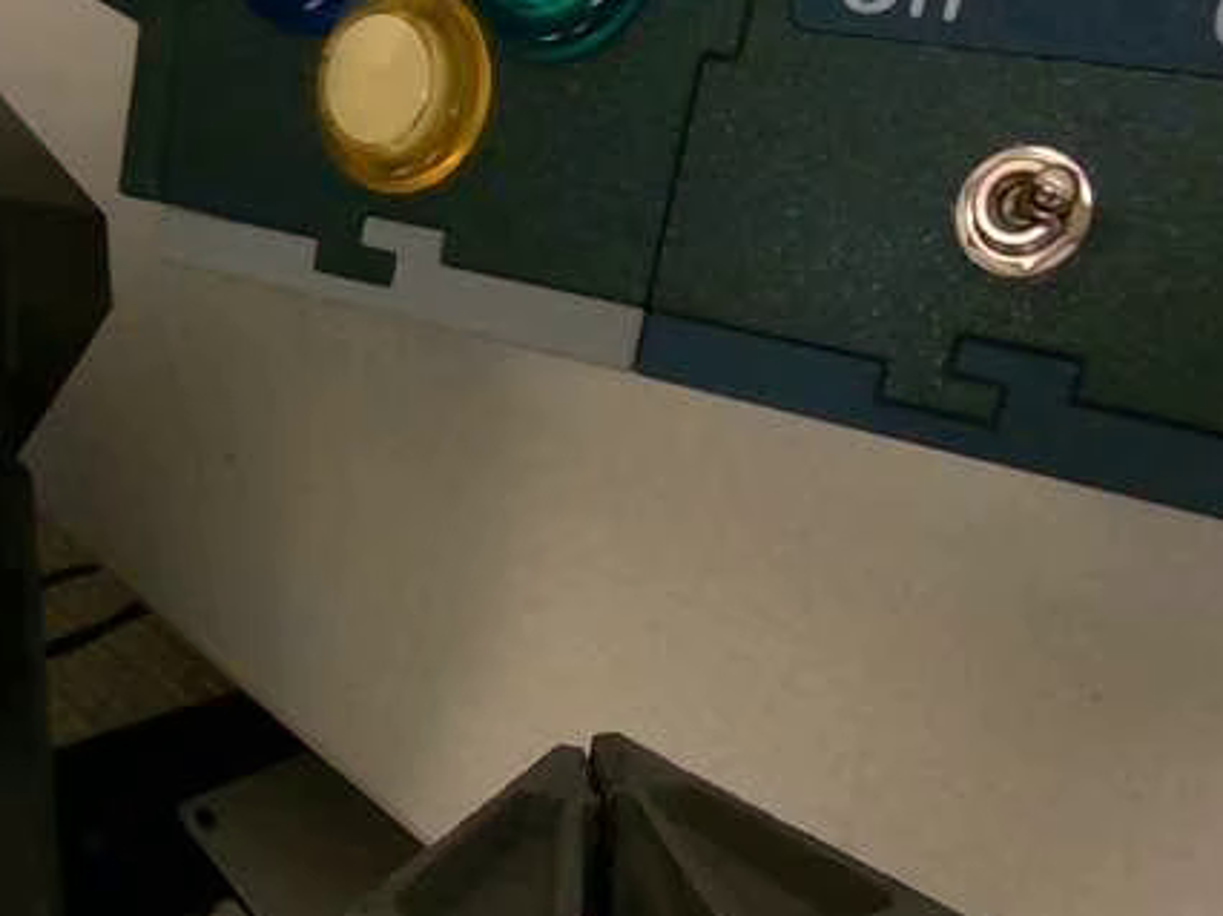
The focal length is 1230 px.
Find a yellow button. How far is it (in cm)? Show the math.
Location: (406, 73)
Edge pixels: (320, 87), (492, 87)
Size in the image = 492 - 320 = 172 px
Real size ≈ 2.8 cm
Depth = focal length · real size / size in the image = 1230 · 2.8 / 172 = 20.0 cm
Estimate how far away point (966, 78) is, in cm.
15.8
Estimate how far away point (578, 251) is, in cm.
18.7
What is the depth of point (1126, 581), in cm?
23.9
